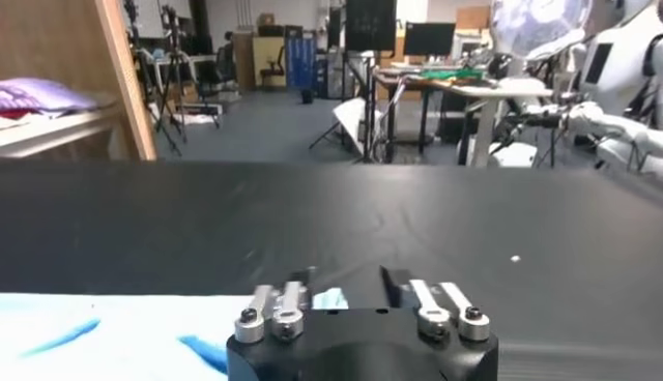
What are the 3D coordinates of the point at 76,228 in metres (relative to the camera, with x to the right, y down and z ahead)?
(-0.277, 0.034, 0.363)

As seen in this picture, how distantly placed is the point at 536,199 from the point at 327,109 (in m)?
5.12

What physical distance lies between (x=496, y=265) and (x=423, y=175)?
215 millimetres

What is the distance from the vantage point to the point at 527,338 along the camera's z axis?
0.747 feet

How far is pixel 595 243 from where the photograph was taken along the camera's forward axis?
0.33 m

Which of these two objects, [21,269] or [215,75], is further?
[215,75]

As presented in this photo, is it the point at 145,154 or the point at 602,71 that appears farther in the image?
the point at 602,71

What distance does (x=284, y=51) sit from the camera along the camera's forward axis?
7046 mm

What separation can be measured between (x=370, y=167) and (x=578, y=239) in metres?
0.28

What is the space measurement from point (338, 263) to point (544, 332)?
162mm

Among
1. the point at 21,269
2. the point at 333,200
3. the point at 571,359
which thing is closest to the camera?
the point at 571,359

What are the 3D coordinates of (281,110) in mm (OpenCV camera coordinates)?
(-800, -1321, 5235)

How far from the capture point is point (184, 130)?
391.2cm

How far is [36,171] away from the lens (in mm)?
514

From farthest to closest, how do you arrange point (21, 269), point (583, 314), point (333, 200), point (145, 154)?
point (145, 154) > point (333, 200) > point (21, 269) > point (583, 314)

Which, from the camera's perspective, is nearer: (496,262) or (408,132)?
(496,262)

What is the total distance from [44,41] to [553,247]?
65.09 inches

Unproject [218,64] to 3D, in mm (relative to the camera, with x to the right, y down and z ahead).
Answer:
(-1946, -2221, 5727)

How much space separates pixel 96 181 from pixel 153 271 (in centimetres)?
27.3

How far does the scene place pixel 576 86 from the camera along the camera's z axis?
1.54m

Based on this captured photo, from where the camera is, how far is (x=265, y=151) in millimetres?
3369

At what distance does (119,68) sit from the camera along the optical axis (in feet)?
2.99

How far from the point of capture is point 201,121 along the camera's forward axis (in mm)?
4416
